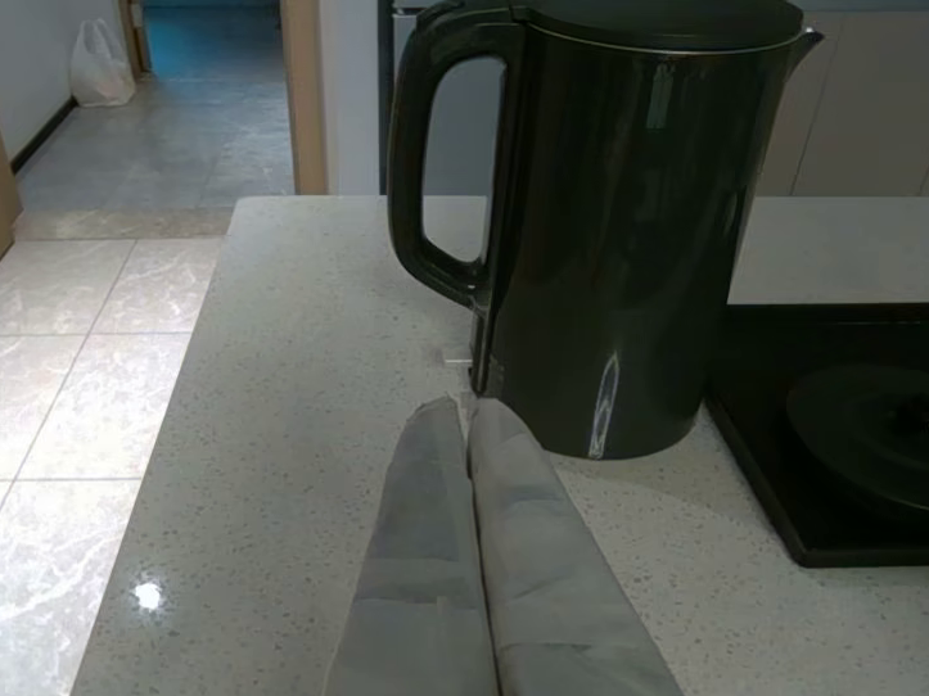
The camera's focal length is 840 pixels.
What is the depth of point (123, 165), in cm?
354.3
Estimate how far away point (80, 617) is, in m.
1.518
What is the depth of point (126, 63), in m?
4.265
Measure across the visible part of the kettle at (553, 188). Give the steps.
Actual size ≈ 18.4 cm
Edge pixels: (390, 134), (738, 249)
Size in pixels = √((738 − 390)² + (249 − 134)²) = 367 px
